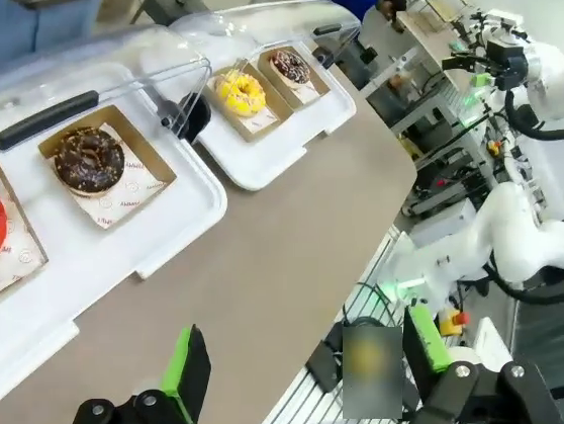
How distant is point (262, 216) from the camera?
0.578 metres

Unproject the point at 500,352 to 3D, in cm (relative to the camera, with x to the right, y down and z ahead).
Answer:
(72.9, 46.2, 100.3)

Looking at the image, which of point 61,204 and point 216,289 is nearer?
point 61,204

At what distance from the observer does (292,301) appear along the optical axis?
54.7 centimetres

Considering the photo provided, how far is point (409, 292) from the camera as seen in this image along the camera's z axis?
35.01 inches

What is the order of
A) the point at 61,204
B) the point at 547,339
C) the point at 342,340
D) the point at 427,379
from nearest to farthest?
the point at 427,379 → the point at 61,204 → the point at 342,340 → the point at 547,339

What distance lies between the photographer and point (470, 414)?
0.086 metres

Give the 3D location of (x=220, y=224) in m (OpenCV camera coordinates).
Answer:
(-0.088, 0.018, 0.526)

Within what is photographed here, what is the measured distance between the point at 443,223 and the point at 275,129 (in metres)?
1.783

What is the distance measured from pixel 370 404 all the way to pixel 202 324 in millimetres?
469

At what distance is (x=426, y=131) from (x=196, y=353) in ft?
9.318

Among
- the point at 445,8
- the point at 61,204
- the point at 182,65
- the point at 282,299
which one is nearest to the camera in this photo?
the point at 182,65

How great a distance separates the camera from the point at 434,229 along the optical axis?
2166 mm

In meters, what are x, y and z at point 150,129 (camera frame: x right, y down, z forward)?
(-0.190, -0.120, 0.498)

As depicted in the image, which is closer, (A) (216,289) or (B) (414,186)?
(A) (216,289)

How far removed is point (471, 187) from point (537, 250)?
1694mm

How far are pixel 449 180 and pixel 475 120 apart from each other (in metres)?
0.478

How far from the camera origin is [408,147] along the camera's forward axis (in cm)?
249.9

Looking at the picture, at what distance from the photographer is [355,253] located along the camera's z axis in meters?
0.674

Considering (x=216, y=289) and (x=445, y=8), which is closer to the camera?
(x=216, y=289)

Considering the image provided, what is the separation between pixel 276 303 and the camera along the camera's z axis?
1.734 ft

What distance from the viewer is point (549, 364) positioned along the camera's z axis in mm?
2268

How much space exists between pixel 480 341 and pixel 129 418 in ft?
3.732
